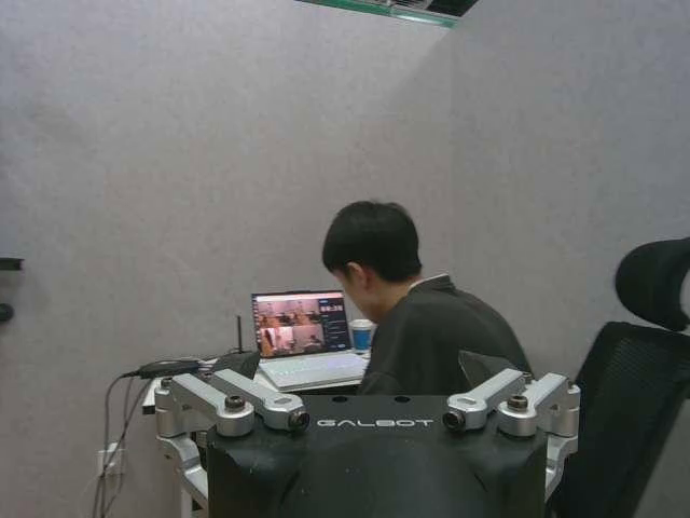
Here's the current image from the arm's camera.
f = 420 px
**Question:** Give the depth of pixel <42, 461> relative to the camera.
**Answer:** approximately 147cm

**Question:** What is the distance between the camera and pixel <151, 178>?
**Answer:** approximately 158cm

**Question:** Checking: how far is pixel <128, 132> from my camera right now?
**Answer:** approximately 156cm

**Question:** Depth to pixel <670, 179>, please.
**Answer:** approximately 105cm

**Question:** i need the depth for pixel <94, 128>
**Answer:** approximately 152cm

